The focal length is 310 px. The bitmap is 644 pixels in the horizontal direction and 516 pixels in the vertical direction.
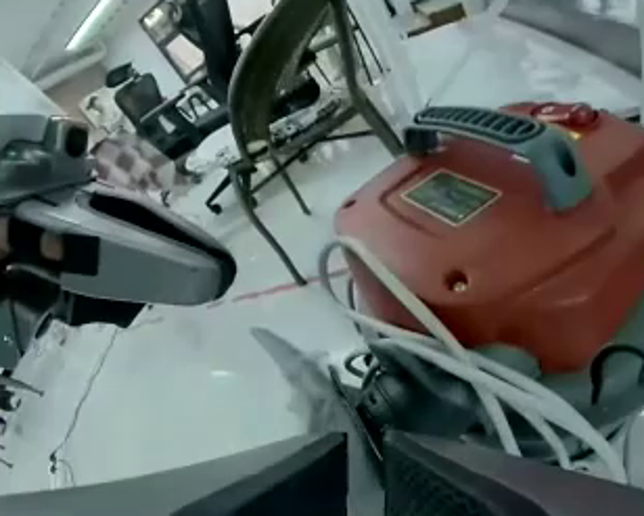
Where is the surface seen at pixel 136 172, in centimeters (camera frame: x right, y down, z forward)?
(-68.2, -31.5, 109.4)

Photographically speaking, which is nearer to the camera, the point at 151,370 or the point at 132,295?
the point at 132,295

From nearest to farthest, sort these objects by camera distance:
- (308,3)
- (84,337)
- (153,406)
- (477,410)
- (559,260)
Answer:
1. (559,260)
2. (477,410)
3. (308,3)
4. (153,406)
5. (84,337)

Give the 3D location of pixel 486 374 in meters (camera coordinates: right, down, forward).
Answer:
(0.074, 0.054, 0.126)

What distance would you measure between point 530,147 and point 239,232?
1.382 meters

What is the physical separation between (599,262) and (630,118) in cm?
68.8

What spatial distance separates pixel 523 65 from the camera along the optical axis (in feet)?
2.657

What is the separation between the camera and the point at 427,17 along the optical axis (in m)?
2.462

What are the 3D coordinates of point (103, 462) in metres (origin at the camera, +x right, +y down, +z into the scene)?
(-0.795, 0.696, 0.900)

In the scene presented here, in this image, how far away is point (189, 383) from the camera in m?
0.931

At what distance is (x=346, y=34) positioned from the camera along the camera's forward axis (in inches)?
22.81

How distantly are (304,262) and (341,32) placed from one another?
2.152ft

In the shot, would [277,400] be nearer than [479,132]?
No

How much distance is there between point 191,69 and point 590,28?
532.8 centimetres

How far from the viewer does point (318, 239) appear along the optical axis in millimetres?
1062

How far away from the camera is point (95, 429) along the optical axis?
1.053 metres

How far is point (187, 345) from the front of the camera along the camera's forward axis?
1.069 m

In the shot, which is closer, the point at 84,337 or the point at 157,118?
the point at 157,118

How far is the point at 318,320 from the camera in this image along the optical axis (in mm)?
811

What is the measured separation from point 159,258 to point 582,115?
29.8cm

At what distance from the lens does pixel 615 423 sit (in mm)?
133

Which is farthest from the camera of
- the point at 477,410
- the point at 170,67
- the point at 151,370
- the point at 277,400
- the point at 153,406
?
the point at 170,67

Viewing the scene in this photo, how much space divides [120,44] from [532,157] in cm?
600.6
